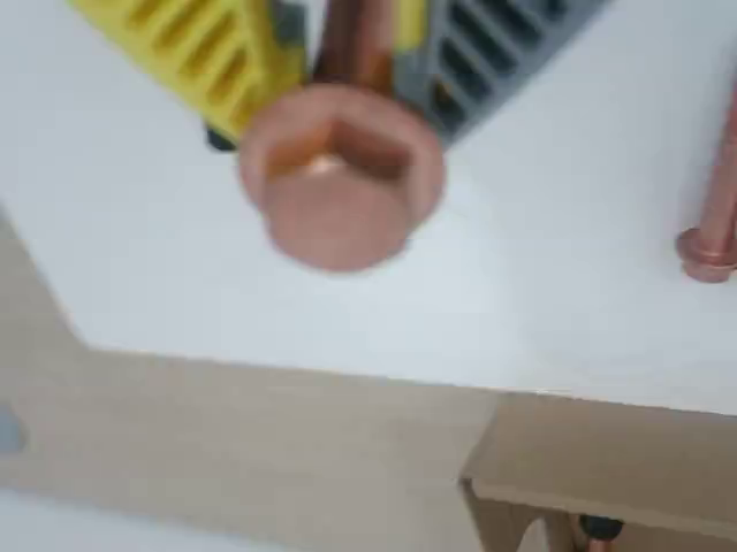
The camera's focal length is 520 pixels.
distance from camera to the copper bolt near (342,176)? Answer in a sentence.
It's 0.086 m away.
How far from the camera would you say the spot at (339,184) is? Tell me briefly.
Close to 0.087 m.
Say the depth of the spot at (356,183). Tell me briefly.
0.086 m, roughly.
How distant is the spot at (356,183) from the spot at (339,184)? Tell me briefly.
Roughly 0.003 m.
